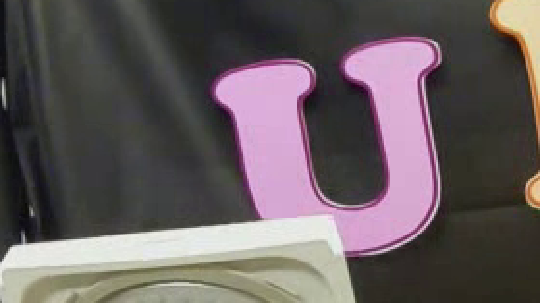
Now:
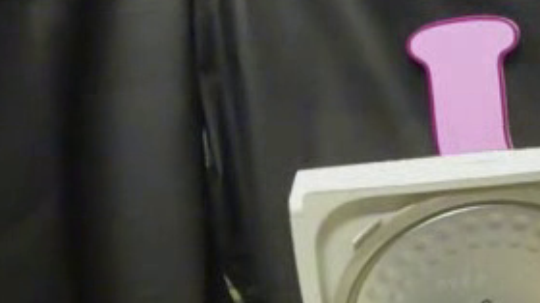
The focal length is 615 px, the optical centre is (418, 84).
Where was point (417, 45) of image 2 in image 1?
[221, 91]
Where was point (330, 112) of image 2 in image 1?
[137, 164]
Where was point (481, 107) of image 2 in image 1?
[285, 152]
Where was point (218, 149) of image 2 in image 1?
[37, 201]
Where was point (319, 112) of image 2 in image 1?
[125, 164]
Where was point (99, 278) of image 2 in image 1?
out of view
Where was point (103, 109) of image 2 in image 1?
out of view
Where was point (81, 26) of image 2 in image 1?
out of view
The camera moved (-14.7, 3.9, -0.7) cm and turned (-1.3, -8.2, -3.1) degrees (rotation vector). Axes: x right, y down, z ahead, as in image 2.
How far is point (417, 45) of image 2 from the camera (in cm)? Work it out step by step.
In image 1: (221, 91)
Lens distortion: too large to triangulate
Depth ≈ 79.4 cm
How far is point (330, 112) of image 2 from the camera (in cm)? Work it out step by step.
In image 1: (137, 164)
Lens distortion: too large to triangulate
Depth ≈ 79.2 cm
